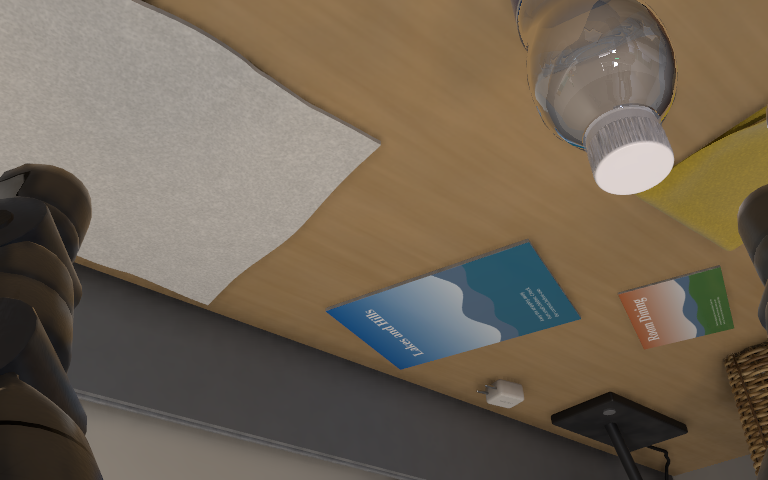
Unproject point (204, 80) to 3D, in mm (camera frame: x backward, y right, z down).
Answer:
(-463, -130, -116)

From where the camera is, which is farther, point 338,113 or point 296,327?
point 296,327

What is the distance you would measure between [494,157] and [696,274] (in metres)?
0.291

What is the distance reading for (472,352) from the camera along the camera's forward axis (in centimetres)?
80.4

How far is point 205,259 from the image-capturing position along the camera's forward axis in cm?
63.4

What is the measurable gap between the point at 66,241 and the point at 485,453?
33.93 inches

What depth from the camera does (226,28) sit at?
43.4cm

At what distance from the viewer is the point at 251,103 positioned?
1.574ft

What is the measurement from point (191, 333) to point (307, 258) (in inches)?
6.43

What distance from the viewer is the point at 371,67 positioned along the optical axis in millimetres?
460

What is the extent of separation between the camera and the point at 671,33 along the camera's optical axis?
0.442 meters

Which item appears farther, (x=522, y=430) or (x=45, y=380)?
(x=522, y=430)

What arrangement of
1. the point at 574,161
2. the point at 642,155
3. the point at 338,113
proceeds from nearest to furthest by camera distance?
the point at 642,155
the point at 338,113
the point at 574,161

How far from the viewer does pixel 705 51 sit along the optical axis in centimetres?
45.4

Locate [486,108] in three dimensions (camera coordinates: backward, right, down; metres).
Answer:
(-0.492, 0.079, -0.101)

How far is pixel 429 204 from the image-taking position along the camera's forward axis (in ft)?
1.901

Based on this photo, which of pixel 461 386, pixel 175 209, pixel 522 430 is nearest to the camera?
pixel 175 209

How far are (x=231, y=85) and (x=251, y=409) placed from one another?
37.6 centimetres

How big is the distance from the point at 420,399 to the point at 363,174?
0.428m

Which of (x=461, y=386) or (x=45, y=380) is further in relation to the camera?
(x=461, y=386)

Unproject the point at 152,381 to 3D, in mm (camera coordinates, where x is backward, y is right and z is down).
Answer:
(-636, -231, 141)

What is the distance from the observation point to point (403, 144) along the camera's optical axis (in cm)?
52.1

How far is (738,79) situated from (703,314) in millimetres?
346
